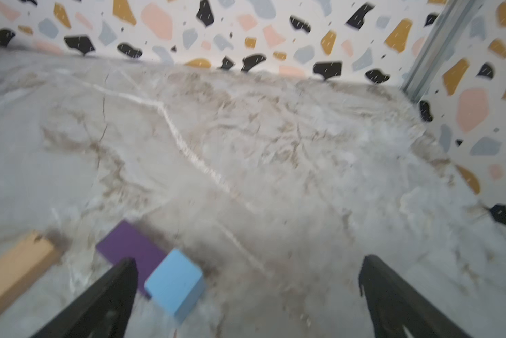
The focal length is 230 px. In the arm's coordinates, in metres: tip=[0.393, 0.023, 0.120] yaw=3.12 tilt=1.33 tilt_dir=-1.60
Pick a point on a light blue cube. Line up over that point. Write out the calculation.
Light blue cube: at (175, 280)
Going straight down, the gripper lands at: (243, 335)
Gap right in the image ≈ -0.049 m
Gap up in the image ≈ 0.022 m
Image right, in the arm's axes = (cos(yaw), sin(yaw)) = (cos(3.12), sin(3.12)) = (-1.000, 0.022)
Image up, in the arm's axes = (-sin(yaw), cos(yaw)) = (-0.022, -1.000)
Move = gap right × image right + gap up × image up = -0.049 × (-1.000, 0.022) + 0.022 × (-0.022, -1.000) = (0.049, -0.023) m
New position = tip + move = (0.393, 0.023) + (0.049, -0.023) = (0.442, 0.000) m
Distance to move = √(0.049² + (-0.023)²) = 0.054 m
Lined up before the move (within 0.02 m)? 0.054 ≥ 0.02, so no
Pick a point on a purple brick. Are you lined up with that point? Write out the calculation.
Purple brick: at (126, 242)
Going straight down, the gripper lands at: (243, 335)
Gap right in the image ≈ -0.100 m
Gap up in the image ≈ 0.052 m
Image right, in the arm's axes = (cos(yaw), sin(yaw)) = (cos(3.12), sin(3.12)) = (-1.000, 0.022)
Image up, in the arm's axes = (-sin(yaw), cos(yaw)) = (-0.022, -1.000)
Move = gap right × image right + gap up × image up = -0.100 × (-1.000, 0.022) + 0.052 × (-0.022, -1.000) = (0.099, -0.054) m
New position = tip + move = (0.393, 0.023) + (0.099, -0.054) = (0.492, -0.031) m
Distance to move = √(0.099² + (-0.054)²) = 0.113 m
Lined up (within 0.02 m)? 0.113 ≥ 0.02, so no
